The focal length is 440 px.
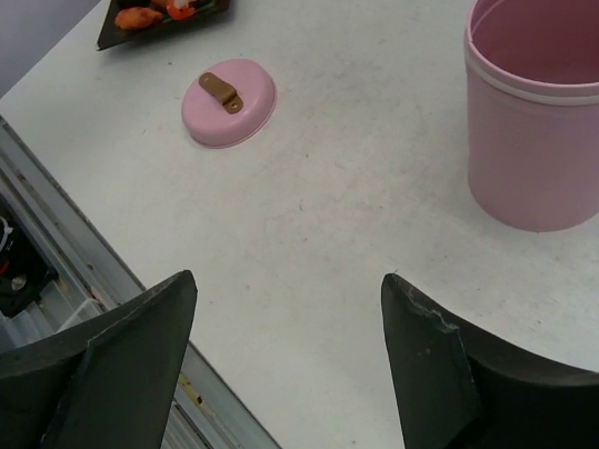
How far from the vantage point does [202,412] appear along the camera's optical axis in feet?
1.18

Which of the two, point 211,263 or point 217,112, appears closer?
point 211,263

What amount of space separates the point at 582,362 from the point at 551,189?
117 mm

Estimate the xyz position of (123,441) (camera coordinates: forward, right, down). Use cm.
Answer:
(9.3, -3.8, 4.7)

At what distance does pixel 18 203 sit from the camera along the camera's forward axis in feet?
1.85

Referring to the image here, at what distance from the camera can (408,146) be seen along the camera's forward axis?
396mm

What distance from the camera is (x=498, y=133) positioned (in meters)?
0.26

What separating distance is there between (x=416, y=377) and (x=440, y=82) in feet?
1.21

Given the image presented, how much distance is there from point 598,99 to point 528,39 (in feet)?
0.33

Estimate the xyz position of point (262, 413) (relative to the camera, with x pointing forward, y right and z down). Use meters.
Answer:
(0.334, -0.028, 0.147)

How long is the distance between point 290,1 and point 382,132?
24.7 cm

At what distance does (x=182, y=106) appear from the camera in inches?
19.46

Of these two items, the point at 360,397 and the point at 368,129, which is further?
the point at 368,129

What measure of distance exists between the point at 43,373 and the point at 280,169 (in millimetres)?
377

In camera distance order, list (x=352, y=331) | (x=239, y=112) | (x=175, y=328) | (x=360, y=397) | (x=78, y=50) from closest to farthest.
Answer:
(x=175, y=328) < (x=360, y=397) < (x=352, y=331) < (x=239, y=112) < (x=78, y=50)

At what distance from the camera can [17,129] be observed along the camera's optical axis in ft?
2.07

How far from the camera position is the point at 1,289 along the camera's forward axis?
0.49 meters

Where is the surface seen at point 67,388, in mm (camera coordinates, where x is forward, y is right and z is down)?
(71, -38, 27)

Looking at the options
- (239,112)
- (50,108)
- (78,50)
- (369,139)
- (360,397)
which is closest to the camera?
(360,397)

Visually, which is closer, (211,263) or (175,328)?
(175,328)

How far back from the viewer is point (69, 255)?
19.43 inches

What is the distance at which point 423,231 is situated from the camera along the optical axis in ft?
1.17

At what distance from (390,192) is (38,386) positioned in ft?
1.13
